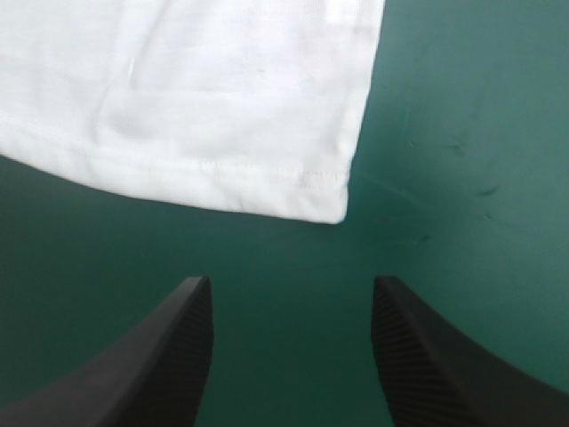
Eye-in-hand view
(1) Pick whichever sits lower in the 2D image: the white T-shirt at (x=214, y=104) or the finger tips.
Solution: the finger tips
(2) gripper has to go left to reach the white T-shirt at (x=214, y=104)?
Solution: yes
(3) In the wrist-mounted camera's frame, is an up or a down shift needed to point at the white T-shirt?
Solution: up
